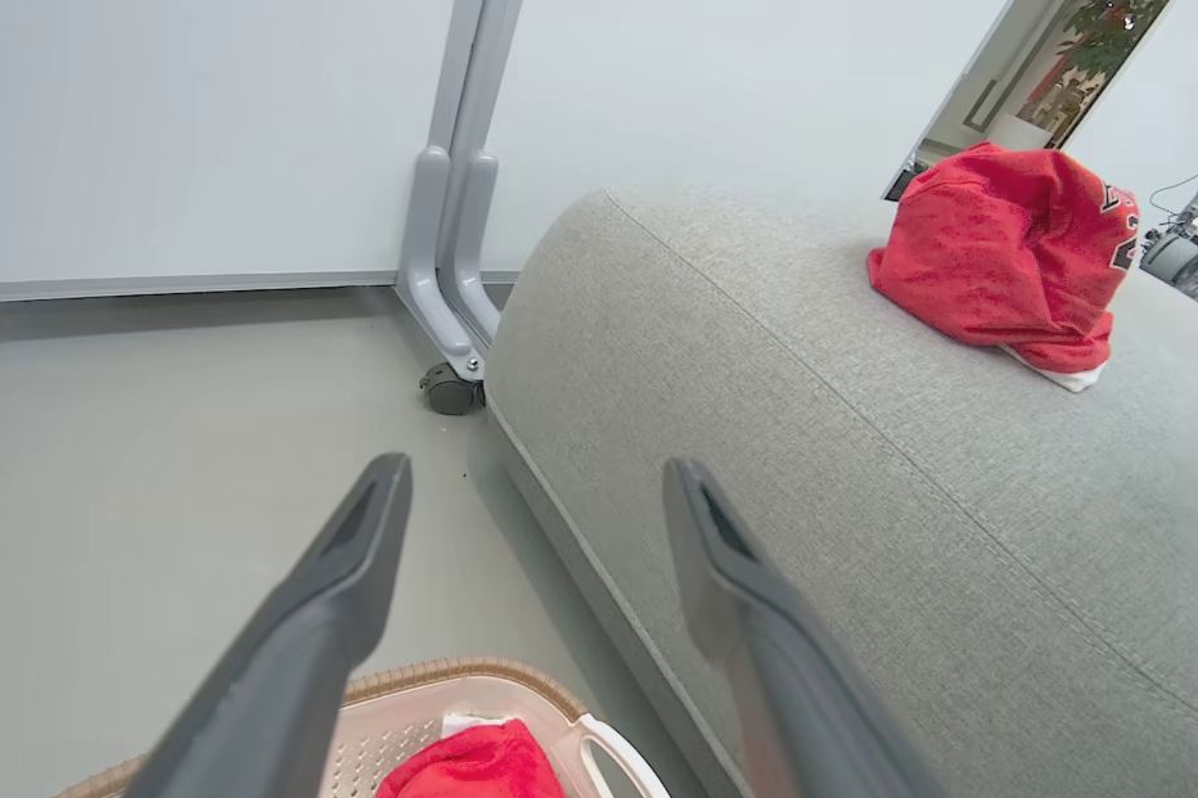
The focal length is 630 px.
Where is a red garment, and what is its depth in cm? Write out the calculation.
Pixel: (1007, 261)
Endpoints: (975, 343), (1043, 150)
Span in pixels = √((1043 - 975)² + (343 - 150)²) = 205 px
Real span ≈ 11.3 cm
Distance = focal length · real span / span in pixels = 630 · 11.3 / 205 = 34.7 cm
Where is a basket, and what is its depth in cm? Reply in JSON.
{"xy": [390, 724], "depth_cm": 35.4}
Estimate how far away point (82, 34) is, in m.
0.476
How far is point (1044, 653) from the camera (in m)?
0.267
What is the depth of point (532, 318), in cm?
52.1
